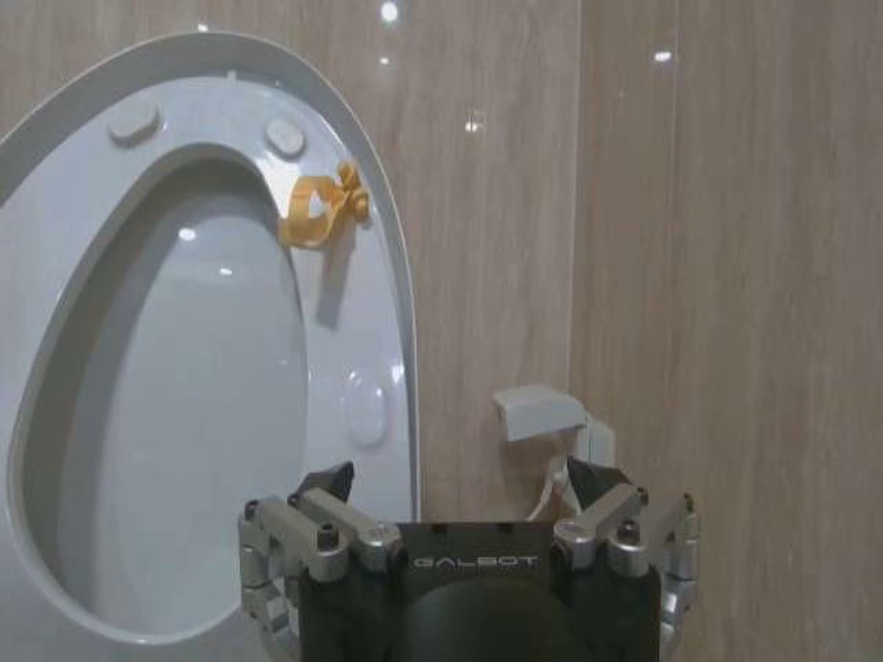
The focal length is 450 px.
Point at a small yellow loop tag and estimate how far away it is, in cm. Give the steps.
Location: (345, 199)
Edges: (280, 224), (363, 189)
Apparent span = √((363 - 280)² + (224 - 189)²) = 90 px
Physical span ≈ 7.0 cm
Distance = focal length × physical span / apparent span = 450 × 7.0 / 90 = 35.0 cm
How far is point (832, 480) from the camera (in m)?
0.345
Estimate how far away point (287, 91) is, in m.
0.443
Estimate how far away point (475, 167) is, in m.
0.709
